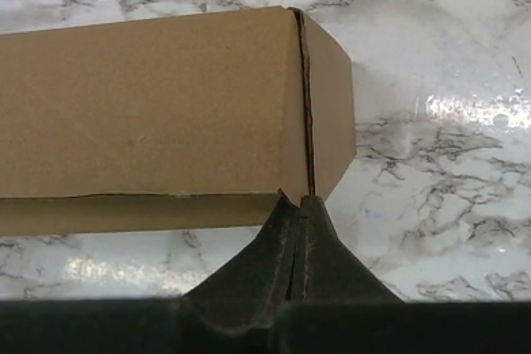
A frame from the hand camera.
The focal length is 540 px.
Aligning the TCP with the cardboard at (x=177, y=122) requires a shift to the left.
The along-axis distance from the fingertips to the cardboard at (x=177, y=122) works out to 0.015 meters.
